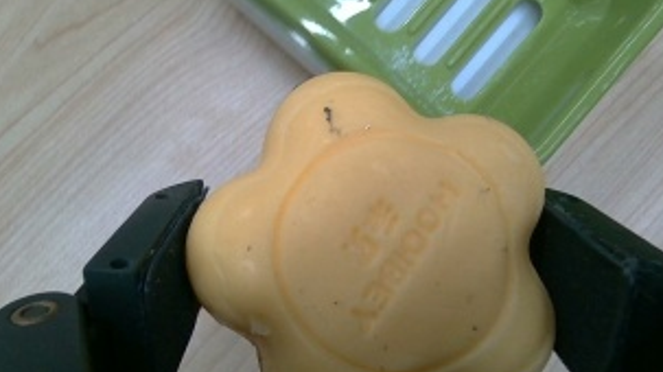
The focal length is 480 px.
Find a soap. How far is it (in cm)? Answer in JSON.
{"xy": [373, 263], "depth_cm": 6.6}
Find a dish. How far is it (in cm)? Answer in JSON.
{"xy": [600, 12], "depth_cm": 15.0}
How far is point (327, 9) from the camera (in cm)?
16.0
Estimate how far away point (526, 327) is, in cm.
7.4
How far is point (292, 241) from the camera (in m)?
0.065
